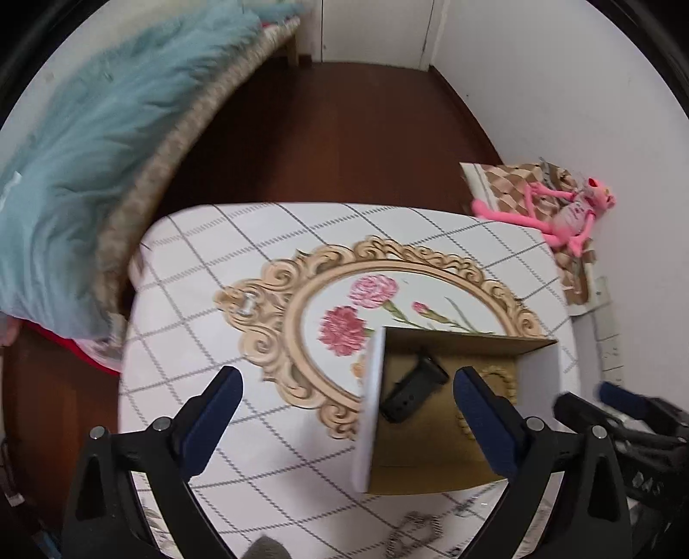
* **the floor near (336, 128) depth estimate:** 105.1 cm.
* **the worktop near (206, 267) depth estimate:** 26.7 cm.
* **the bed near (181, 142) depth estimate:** 40.9 cm.
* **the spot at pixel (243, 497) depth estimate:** 17.9 cm.
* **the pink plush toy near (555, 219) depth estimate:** 55.8 cm.
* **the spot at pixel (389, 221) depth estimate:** 30.2 cm.
